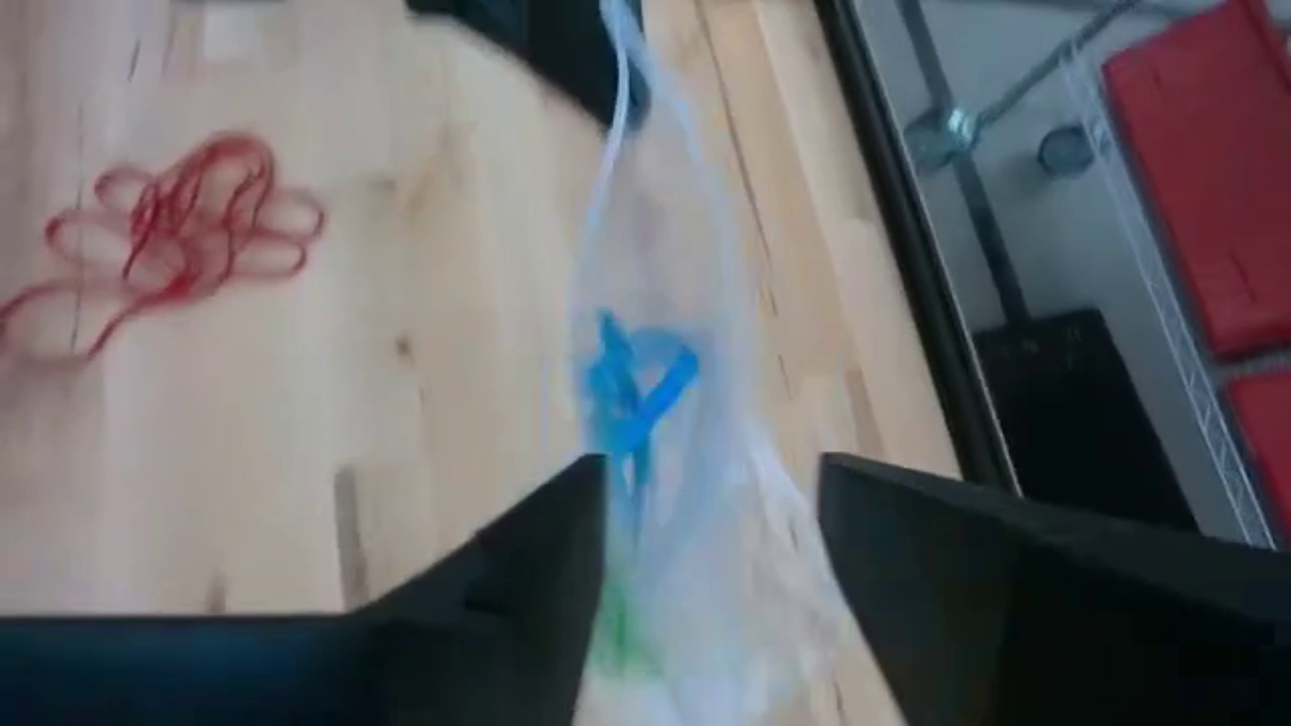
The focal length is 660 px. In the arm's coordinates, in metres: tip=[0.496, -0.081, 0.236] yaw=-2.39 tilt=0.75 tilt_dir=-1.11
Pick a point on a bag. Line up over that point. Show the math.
Bag: pixel (723, 612)
Where the gripper would land: (547, 564)
Error right in the image ≈ 0.093 m
Error up in the image ≈ -0.022 m
Image right, in the arm's axes = (cos(yaw), sin(yaw)) = (cos(-2.39), sin(-2.39)) = (-0.731, -0.683)
Image up, in the arm's axes = (-sin(yaw), cos(yaw)) = (0.683, -0.731)
Move = error right × image right + error up × image up = 0.093 × (-0.731, -0.683) + (-0.022) × (0.683, -0.731) = (-0.083, -0.047) m
New position = tip + move = (0.496, -0.081) + (-0.083, -0.047) = (0.413, -0.128) m
Length of the move = √((-0.083)² + (-0.047)²) = 0.095 m
Lined up before the move (within 0.02 m)? 0.095 ≥ 0.02, so no
